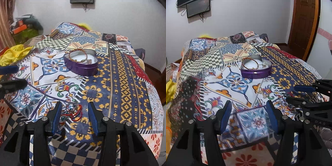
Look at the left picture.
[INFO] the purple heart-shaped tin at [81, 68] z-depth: 18.8 cm
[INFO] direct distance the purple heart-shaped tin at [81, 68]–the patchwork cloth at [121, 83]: 10.6 cm
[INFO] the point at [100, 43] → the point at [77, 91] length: 26.8 cm
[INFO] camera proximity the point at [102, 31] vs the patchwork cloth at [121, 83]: the patchwork cloth at [121, 83]
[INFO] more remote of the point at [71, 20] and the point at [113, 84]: the point at [71, 20]
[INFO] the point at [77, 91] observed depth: 16.5 cm
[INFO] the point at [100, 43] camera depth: 32.4 cm
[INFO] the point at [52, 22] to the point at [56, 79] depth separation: 96.1 cm
